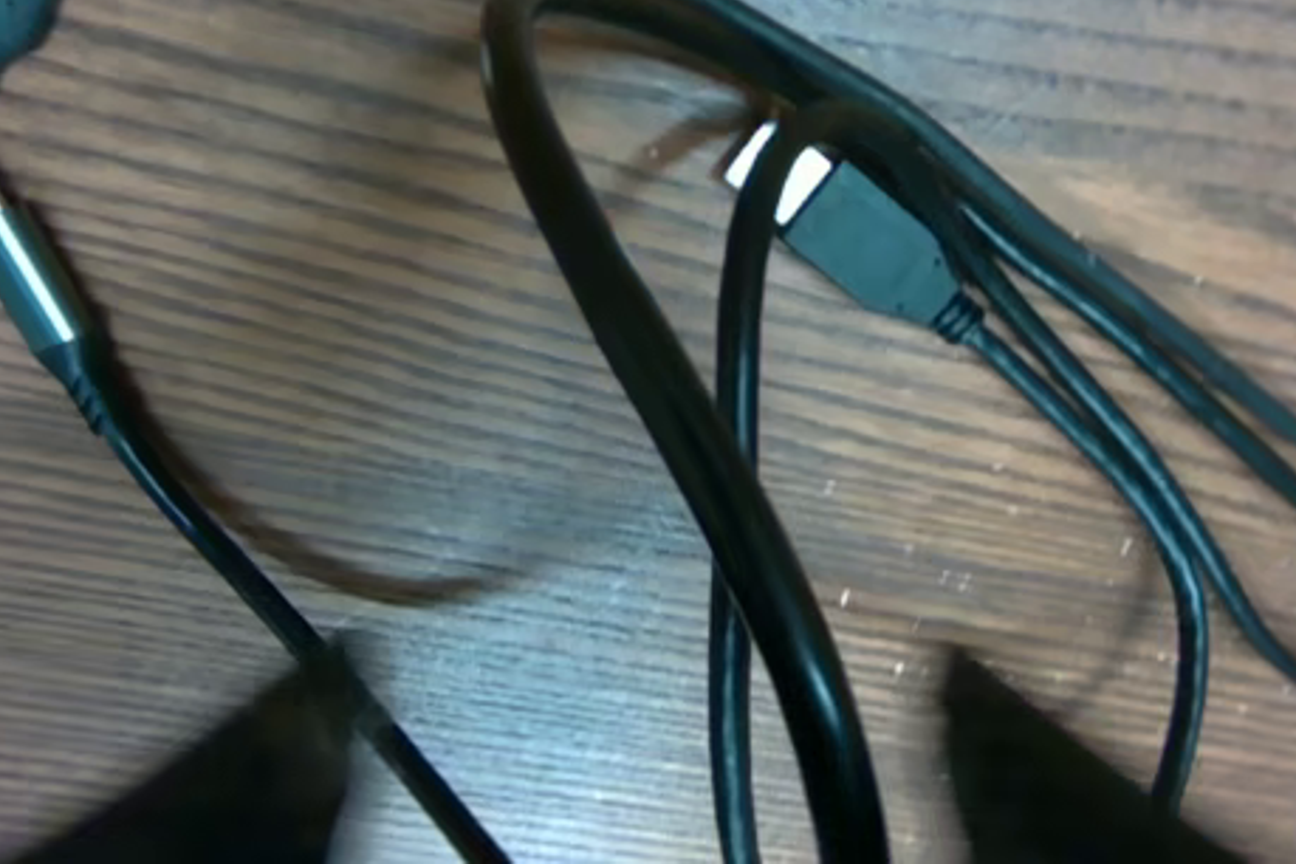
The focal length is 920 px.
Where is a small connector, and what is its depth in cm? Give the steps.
Pixel: (851, 232)
Endpoints: (847, 291), (908, 213)
Size in the image = sqrt((908 - 847)**2 + (291 - 213)**2) = 99 px
True size ~ 1.5 cm
Depth = focal length * true size / size in the image = 920 * 1.5 / 99 = 13.9 cm
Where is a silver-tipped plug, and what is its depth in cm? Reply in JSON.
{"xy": [4, 241], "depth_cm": 13.4}
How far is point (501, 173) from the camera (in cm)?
14.1
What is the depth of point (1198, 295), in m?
0.16
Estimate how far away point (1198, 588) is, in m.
0.17
